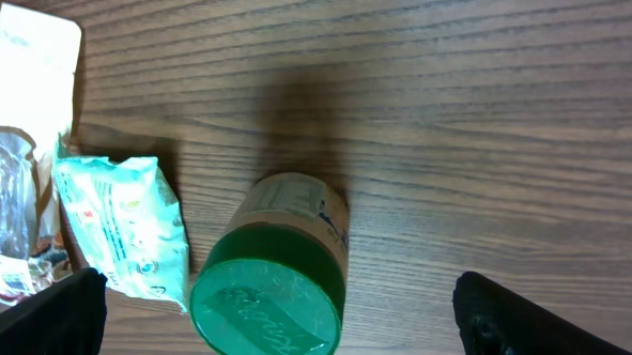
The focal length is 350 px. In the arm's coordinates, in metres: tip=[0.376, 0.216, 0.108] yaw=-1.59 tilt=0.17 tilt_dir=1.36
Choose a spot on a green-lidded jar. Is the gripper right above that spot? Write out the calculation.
Green-lidded jar: at (268, 291)
Where the gripper would land: (322, 145)
Gap right in the picture ≈ -0.012 m
Gap up in the picture ≈ -0.030 m
Picture right, in the arm's axes = (cos(yaw), sin(yaw)) = (cos(-1.59), sin(-1.59)) = (-0.019, -1.000)
Picture up, in the arm's axes = (-sin(yaw), cos(yaw)) = (1.000, -0.019)
Move = gap right * picture right + gap up * picture up = -0.012 * (-0.019, -1.000) + (-0.030) * (1.000, -0.019) = (-0.030, 0.013) m
New position = tip + move = (0.376, 0.216) + (-0.030, 0.013) = (0.346, 0.229) m
Distance to move = sqrt((-0.030)^2 + 0.013^2) = 0.033 m
Lined up (within 0.02 m)? 0.033 >= 0.02, so no
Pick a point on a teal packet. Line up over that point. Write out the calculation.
Teal packet: at (119, 201)
Where the gripper would land: (322, 145)
Gap right in the picture ≈ -0.112 m
Gap up in the picture ≈ -0.030 m
Picture right, in the arm's axes = (cos(yaw), sin(yaw)) = (cos(-1.59), sin(-1.59)) = (-0.019, -1.000)
Picture up, in the arm's axes = (-sin(yaw), cos(yaw)) = (1.000, -0.019)
Move = gap right * picture right + gap up * picture up = -0.112 * (-0.019, -1.000) + (-0.030) * (1.000, -0.019) = (-0.028, 0.113) m
New position = tip + move = (0.376, 0.216) + (-0.028, 0.113) = (0.348, 0.329) m
Distance to move = sqrt((-0.028)^2 + 0.113^2) = 0.116 m
Lined up before the move (within 0.02 m)? 0.116 >= 0.02, so no
